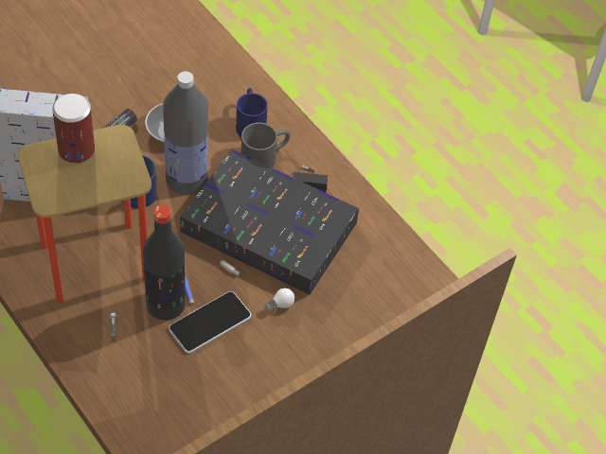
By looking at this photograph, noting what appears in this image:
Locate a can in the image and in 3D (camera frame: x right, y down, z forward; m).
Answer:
(74, 128), at (-0.397, -0.172, 2.266)

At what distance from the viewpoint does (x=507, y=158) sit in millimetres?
3654

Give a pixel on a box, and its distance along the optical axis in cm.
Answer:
(269, 220), 260.7 cm

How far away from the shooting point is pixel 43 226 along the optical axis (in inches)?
99.88

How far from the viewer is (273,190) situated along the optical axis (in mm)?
2652

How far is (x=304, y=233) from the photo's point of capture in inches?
102.15

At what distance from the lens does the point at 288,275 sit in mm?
2558

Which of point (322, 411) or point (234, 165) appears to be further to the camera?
point (234, 165)

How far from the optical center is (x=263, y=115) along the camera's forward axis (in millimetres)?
2747

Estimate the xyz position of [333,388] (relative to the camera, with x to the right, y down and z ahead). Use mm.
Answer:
(55, 287, 2316)

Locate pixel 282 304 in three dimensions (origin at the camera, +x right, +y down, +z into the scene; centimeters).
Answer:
(-3.9, 14.9, 252.4)

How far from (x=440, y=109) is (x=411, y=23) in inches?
13.70

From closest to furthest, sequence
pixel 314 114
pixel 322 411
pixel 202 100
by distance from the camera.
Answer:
pixel 322 411 → pixel 202 100 → pixel 314 114

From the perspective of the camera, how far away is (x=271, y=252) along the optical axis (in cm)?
256.2

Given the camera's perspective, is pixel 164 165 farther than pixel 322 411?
Yes

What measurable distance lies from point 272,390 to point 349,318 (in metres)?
0.222

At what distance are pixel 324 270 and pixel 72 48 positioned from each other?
2.651 feet

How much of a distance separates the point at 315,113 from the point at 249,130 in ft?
3.261

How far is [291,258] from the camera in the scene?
2.556 metres
